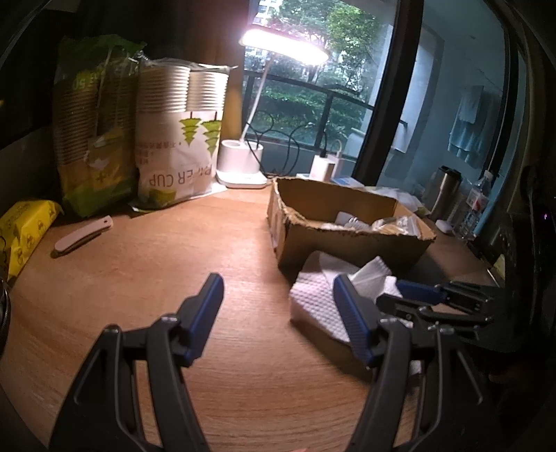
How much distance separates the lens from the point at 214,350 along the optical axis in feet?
0.49

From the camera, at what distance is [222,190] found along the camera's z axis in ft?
1.26

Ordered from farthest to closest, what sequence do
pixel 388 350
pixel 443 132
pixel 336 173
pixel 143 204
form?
1. pixel 443 132
2. pixel 336 173
3. pixel 143 204
4. pixel 388 350

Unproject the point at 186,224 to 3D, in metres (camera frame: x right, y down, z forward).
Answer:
(-0.125, 0.001, 0.277)

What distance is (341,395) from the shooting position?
132 mm

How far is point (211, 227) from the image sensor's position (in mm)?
287

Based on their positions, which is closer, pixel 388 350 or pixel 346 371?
pixel 388 350

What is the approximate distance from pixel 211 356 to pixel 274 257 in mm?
149

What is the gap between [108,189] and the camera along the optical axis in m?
0.24

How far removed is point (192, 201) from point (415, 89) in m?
2.58

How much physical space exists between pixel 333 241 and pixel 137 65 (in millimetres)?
341

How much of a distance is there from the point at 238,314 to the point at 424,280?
30.2cm

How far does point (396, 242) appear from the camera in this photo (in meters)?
0.25

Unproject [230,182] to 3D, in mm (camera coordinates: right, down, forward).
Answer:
(-87, -80, 397)

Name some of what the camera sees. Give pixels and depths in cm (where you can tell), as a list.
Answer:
- yellow pack (24, 229)
- box (347, 243): 23.7 cm
- green bag (93, 132)

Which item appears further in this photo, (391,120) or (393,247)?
(391,120)

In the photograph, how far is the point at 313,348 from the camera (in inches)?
6.73

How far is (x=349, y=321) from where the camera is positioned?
0.09 meters
